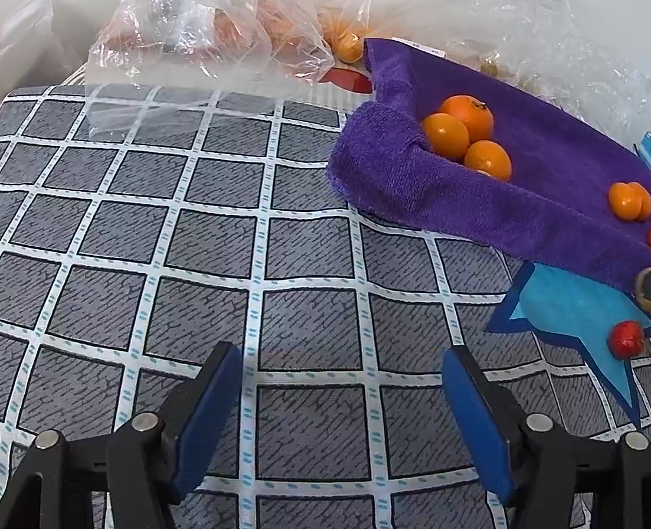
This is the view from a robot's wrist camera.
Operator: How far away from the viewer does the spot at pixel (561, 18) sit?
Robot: Close to 31.4 centimeters.
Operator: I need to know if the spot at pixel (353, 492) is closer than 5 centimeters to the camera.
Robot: no
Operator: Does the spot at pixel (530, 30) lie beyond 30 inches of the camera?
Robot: no
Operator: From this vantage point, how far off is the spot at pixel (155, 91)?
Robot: Roughly 19.8 centimeters.
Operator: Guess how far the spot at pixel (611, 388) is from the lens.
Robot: Its depth is about 13.8 centimeters.
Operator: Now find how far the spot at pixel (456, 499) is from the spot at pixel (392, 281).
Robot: 9.4 centimeters
